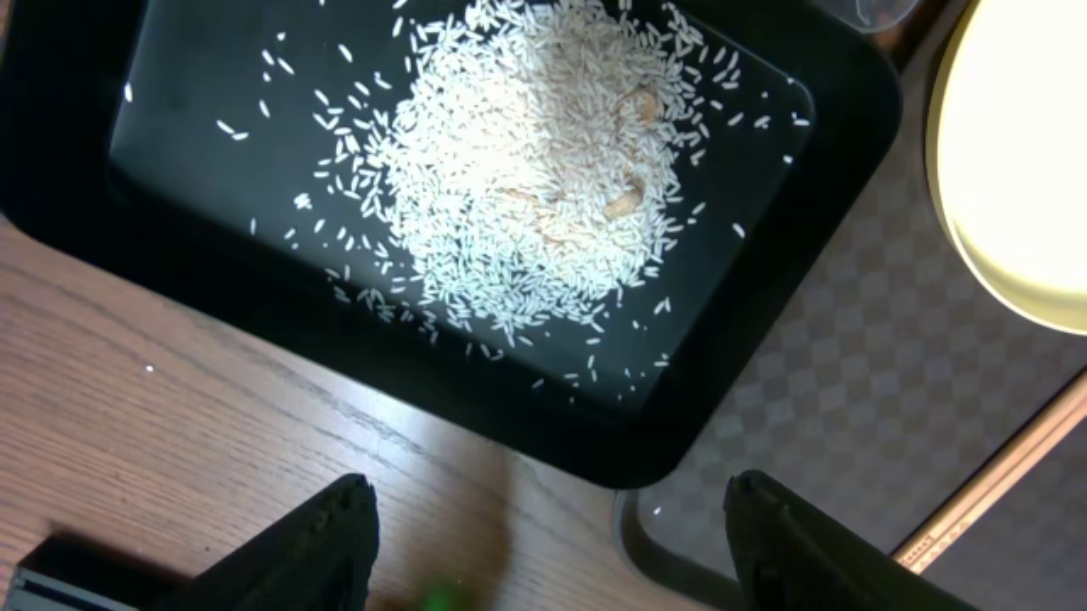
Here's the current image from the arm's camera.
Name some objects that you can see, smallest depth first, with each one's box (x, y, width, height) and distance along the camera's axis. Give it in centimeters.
black plastic part: [0, 0, 900, 489]; 19.2 cm
black tray: [0, 0, 900, 489]; 21.9 cm
gray checkered mat: [637, 87, 450, 490]; 25.5 cm
wooden chopstick: [893, 373, 194, 201]; 26.2 cm

